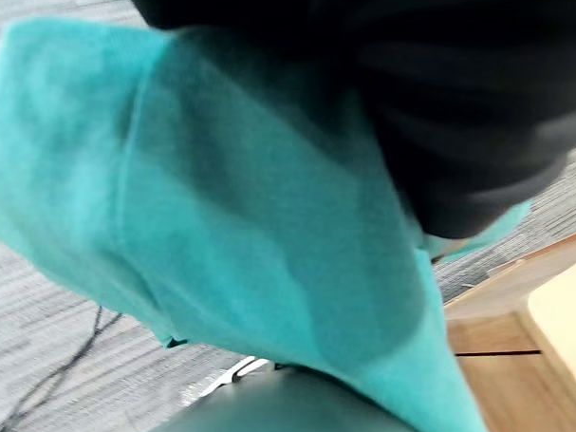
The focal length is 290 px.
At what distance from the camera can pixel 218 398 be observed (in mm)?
101

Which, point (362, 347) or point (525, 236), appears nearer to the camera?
point (362, 347)

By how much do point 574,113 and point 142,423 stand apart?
2.653ft

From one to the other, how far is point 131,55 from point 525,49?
7.7cm

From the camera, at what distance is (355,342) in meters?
0.067

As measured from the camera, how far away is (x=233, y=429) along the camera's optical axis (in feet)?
0.262

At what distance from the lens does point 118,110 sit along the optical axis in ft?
0.225

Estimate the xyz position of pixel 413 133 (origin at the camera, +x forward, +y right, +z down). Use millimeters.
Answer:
(63, 28, -18)

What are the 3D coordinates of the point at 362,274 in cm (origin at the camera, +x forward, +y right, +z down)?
(6.6, 1.8, 1.4)

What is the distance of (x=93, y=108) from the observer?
7.1cm

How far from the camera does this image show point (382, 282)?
6.6 cm

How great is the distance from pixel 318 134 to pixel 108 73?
0.165 feet

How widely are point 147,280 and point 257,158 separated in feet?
0.134

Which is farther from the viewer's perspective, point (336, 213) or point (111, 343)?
point (111, 343)

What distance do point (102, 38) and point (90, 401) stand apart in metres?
0.785

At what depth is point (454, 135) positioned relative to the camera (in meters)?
0.059

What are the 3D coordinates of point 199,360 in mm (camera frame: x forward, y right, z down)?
(661, -202, 331)

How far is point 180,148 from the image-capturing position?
0.218ft

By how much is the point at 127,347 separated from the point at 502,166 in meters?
0.776

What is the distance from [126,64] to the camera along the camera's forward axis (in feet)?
0.221

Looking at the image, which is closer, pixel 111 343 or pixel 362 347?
pixel 362 347
